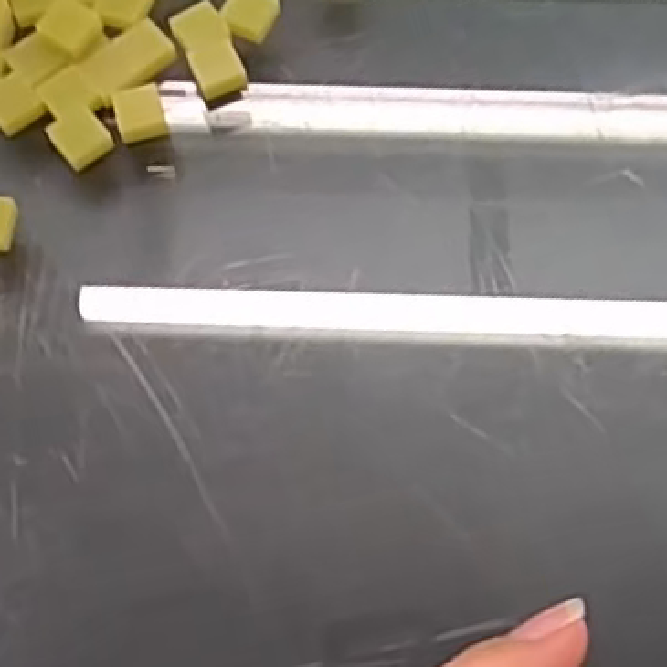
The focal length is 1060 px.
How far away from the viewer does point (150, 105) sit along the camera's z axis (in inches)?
9.03

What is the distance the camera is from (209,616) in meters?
0.83

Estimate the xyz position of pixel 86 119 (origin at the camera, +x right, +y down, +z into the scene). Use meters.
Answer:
(-0.053, -0.046, 0.226)

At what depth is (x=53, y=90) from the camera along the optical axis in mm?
229

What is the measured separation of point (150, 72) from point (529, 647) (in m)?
0.14

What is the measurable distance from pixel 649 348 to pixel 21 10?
0.64 metres

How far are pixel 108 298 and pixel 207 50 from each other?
0.70 meters

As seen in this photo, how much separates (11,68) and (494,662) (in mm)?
159

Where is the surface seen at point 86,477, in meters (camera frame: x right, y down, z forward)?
(-0.213, 0.124, 0.921)

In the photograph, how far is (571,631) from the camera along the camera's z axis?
0.595 feet

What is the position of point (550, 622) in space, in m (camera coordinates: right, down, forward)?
(0.037, 0.048, 0.182)

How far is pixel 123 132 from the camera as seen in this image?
0.741 feet

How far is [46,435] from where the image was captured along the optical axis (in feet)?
2.90

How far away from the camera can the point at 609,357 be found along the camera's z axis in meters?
0.82

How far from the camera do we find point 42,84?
229 millimetres

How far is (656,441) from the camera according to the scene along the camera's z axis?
81.3cm

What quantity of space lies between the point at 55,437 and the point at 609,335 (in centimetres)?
46.0
